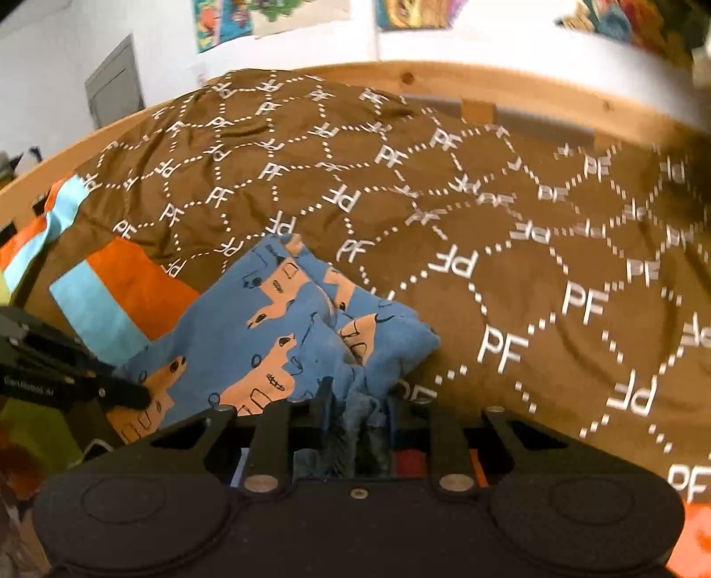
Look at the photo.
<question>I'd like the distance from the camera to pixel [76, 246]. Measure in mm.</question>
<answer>about 315 millimeters</answer>
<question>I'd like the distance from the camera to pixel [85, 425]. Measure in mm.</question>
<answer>about 202 millimeters</answer>
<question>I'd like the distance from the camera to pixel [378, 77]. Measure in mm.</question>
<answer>about 441 millimeters</answer>
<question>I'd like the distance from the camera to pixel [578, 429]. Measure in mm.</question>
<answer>about 156 millimeters</answer>
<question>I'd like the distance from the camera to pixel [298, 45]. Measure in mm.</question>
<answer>about 535 millimeters</answer>
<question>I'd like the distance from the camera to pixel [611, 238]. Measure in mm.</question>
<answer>about 229 millimeters</answer>
